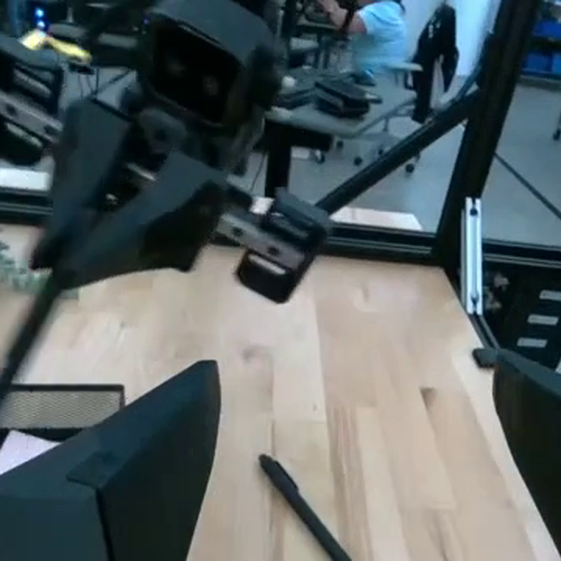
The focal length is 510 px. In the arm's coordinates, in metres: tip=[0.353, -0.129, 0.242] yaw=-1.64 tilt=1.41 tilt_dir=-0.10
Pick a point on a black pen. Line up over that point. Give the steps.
Black pen: at (273, 468)
Going straight down, the gripper lands: below the image
Offset right in the image ≈ 0.003 m
Offset up in the image ≈ 0.170 m
Image right, in the arm's axes = (cos(yaw), sin(yaw)) = (cos(-1.64), sin(-1.64)) = (-0.069, -0.998)
Image up, in the arm's axes = (-sin(yaw), cos(yaw)) = (0.998, -0.069)
Move = offset right × image right + offset up × image up = 0.003 × (-0.069, -0.998) + 0.170 × (0.998, -0.069) = (0.169, -0.015) m
Goal = tip + move = (0.353, -0.129) + (0.169, -0.015) = (0.522, -0.144) m
Length of the move = √(0.169² + (-0.015)²) = 0.170 m
Lined up before the move (within 0.02 m)? 0.170 ≥ 0.02, so no
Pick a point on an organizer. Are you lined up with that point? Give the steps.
Organizer: at (47, 410)
Going straight down, the gripper lands: below the image
Offset right in the image ≈ -0.162 m
Offset up in the image ≈ 0.182 m
Image right, in the arm's axes = (cos(yaw), sin(yaw)) = (cos(-1.64), sin(-1.64)) = (-0.069, -0.998)
Image up, in the arm's axes = (-sin(yaw), cos(yaw)) = (0.998, -0.069)
Move = offset right × image right + offset up × image up = -0.162 × (-0.069, -0.998) + 0.182 × (0.998, -0.069) = (0.193, 0.149) m
Goal = tip + move = (0.353, -0.129) + (0.193, 0.149) = (0.546, 0.020) m
Length of the move = √(0.193² + 0.149²) = 0.244 m
Lined up (within 0.02 m)? 0.244 ≥ 0.02, so no
